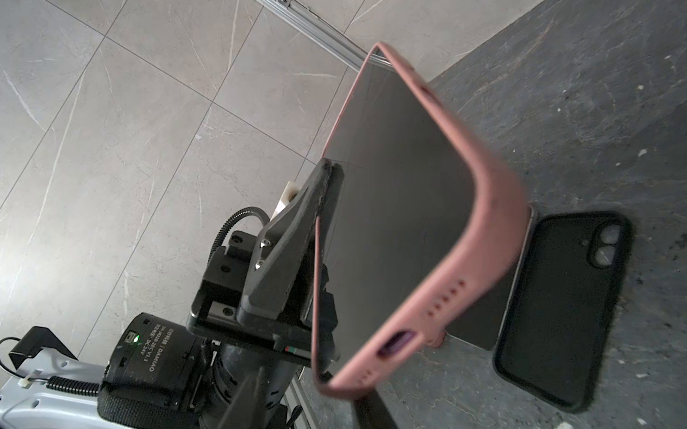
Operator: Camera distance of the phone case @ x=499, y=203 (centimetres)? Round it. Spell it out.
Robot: five centimetres
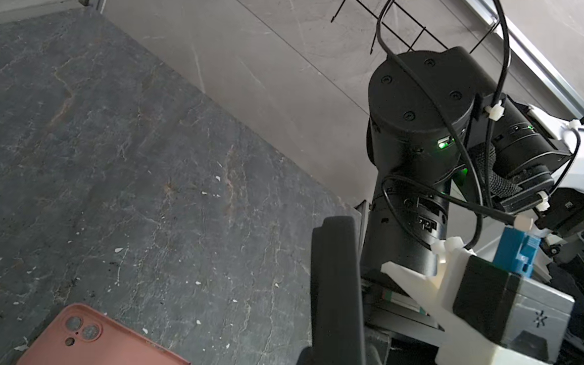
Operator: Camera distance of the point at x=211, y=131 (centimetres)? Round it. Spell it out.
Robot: seventy centimetres
